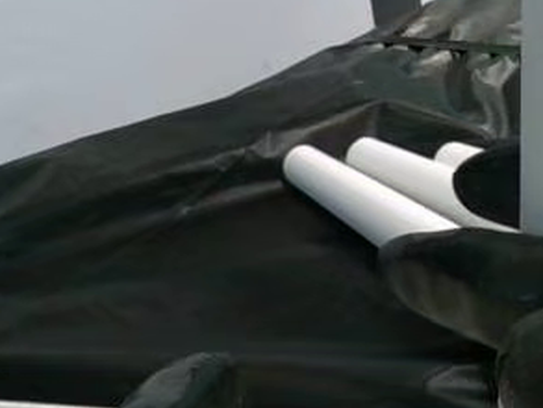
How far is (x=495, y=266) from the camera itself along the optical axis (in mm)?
158

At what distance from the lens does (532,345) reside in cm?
9.1

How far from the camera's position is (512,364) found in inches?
3.80

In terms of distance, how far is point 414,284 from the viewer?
0.179 meters

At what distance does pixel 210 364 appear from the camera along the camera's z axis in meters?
0.090

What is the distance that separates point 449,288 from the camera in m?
0.168

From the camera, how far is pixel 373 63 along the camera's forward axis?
436mm

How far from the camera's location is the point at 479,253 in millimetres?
163

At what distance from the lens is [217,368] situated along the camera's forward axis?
0.090m
